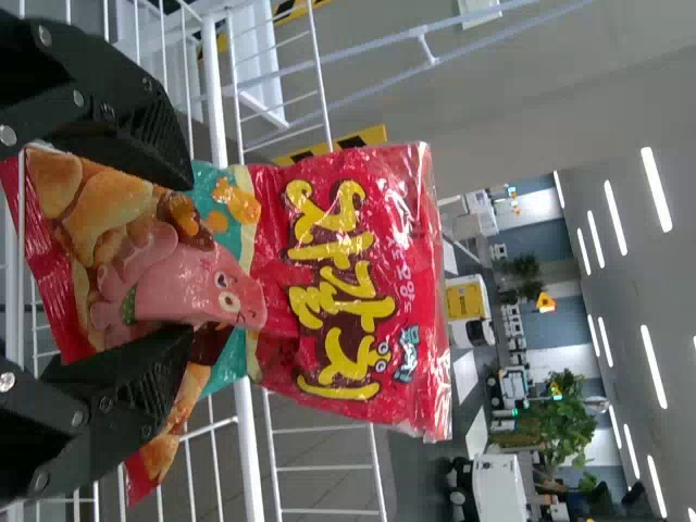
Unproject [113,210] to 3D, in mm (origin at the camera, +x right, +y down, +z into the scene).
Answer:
(-101, -20, 184)

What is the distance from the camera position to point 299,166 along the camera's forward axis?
237 millimetres

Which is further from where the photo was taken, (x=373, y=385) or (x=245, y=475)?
(x=245, y=475)

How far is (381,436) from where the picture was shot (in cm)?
104.4

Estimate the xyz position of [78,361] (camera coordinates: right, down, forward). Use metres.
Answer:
(-0.085, 0.033, 0.134)

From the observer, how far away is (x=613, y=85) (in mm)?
1223

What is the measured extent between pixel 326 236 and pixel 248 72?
4.232 feet

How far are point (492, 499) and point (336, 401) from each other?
4.427 meters

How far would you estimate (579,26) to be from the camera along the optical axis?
3.906ft

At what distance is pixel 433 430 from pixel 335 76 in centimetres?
147.8

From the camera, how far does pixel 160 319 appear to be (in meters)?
0.170

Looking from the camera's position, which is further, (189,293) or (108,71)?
(189,293)

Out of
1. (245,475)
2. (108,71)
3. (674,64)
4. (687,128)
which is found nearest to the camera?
(108,71)

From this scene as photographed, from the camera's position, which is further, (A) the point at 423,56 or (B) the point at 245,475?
(A) the point at 423,56

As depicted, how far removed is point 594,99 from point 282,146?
1039 mm

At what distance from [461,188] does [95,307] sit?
1.894 metres

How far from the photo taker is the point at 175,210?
7.35 inches

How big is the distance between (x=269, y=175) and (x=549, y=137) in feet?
5.078

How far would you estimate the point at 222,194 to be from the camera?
0.206 metres

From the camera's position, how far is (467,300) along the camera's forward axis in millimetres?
4425

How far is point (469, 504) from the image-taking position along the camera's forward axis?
398.8 cm

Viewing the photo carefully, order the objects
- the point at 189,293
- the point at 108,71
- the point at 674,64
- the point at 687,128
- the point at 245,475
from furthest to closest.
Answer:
the point at 687,128 > the point at 674,64 > the point at 245,475 > the point at 189,293 > the point at 108,71

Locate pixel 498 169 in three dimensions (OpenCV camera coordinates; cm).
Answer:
(62.7, -36.3, 176.6)
